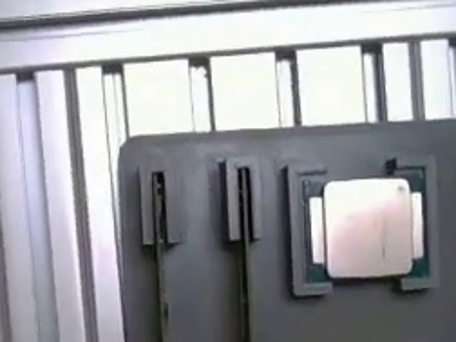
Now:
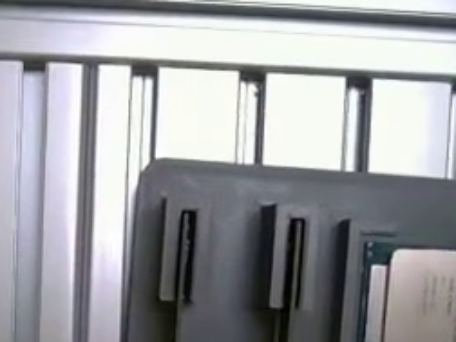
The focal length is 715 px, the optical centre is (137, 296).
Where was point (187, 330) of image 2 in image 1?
[168, 267]
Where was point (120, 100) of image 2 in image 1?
[96, 94]
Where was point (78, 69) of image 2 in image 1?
[60, 74]
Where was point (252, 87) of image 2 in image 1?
[201, 70]
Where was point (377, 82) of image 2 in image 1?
[300, 52]
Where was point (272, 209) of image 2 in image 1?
[224, 163]
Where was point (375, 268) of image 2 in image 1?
[312, 200]
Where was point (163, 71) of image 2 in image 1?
[127, 67]
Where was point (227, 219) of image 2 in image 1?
[192, 177]
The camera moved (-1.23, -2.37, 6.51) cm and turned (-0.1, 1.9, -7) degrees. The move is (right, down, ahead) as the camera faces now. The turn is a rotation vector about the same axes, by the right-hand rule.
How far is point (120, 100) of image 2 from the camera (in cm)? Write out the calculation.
Same point in image 1: (96, 94)
Lens distortion: small
Without the rotation = (96, 94) rotated by (0.1, -1.9, 7) degrees = (97, 87)
Disparity in x = 97 - 120 = -23 px
Pixels from centre = 97 - 137 = -40 px
Depth = (focal length × move right - pixels from centre × move ahead) / disparity = (715 × (-1.23) - (-40) × 6.51) / (-23) = (-879.45 - (-260.4)) / (-23) = -619.05 / (-23) = 26.9 cm
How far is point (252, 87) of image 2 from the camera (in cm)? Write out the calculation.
Same point in image 1: (201, 70)
Lens distortion: small
Without the rotation = (201, 70) rotated by (0.1, -1.9, 7) degrees = (204, 77)
Disparity in x = 204 - 252 = -48 px
Pixels from centre = 204 - 137 = 67 px
Depth = (focal length × move right - pixels from centre × move ahead) / disparity = (715 × (-1.23) - 67 × 6.51) / (-48) = (-879.45 - 436.17) / (-48) = -1315.62 / (-48) = 27.4 cm
